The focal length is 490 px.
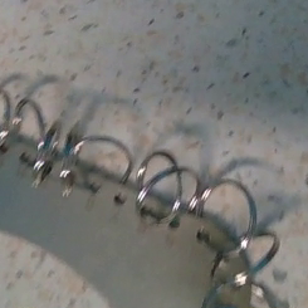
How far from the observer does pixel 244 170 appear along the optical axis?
0.157 meters

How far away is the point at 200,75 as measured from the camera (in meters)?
0.163

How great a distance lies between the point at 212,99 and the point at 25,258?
0.088 meters

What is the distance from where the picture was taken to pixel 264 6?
0.157m

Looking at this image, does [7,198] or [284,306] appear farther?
[7,198]

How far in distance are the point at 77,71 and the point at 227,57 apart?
0.054m

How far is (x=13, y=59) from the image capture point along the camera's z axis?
0.185 m

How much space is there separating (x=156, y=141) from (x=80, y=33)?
5.0cm

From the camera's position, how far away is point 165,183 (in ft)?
0.539

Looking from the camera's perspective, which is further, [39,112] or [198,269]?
[39,112]

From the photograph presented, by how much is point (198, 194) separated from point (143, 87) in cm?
4.1

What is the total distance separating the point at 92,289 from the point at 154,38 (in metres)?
0.089

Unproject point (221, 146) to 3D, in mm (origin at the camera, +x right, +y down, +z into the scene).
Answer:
(22, -2, 159)

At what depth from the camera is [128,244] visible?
167 mm

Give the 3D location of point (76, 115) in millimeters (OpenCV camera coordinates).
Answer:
(-28, -14, 176)

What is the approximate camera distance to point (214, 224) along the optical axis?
0.159 metres

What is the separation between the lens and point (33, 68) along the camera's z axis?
0.599 feet

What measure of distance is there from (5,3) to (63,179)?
0.240 feet

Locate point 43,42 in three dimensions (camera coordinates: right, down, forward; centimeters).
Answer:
(-4.1, -4.2, 18.2)

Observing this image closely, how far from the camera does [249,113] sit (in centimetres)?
15.7

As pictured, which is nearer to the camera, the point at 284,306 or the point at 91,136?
the point at 284,306
